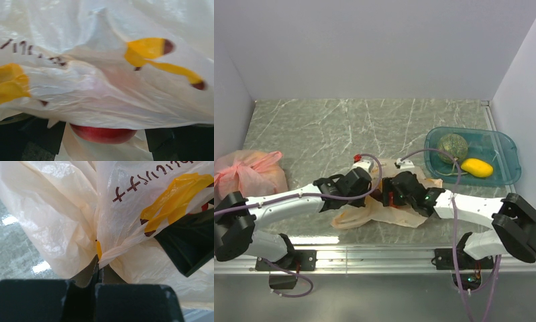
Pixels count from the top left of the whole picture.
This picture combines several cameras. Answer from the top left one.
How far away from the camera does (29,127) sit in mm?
73

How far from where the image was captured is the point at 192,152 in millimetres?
57

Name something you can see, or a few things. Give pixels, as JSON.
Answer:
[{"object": "round red fruit", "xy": [102, 134]}]

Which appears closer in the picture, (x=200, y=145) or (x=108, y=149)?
(x=200, y=145)

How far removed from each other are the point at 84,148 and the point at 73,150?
18mm

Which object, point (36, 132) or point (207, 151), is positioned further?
point (36, 132)

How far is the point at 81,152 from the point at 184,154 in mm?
172

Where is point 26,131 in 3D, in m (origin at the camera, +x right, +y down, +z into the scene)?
(-0.045, 0.028, 0.071)

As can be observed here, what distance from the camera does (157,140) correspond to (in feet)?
0.288

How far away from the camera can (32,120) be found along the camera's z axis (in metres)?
0.080

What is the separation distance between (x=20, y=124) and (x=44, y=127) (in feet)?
0.086

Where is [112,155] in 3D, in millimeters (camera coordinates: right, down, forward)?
(5, 108, 187)

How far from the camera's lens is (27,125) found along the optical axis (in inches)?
2.87

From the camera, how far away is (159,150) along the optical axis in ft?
0.281

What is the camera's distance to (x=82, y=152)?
0.644ft

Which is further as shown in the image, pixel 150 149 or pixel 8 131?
pixel 150 149

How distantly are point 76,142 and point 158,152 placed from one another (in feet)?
0.477

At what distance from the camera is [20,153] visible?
0.224 ft
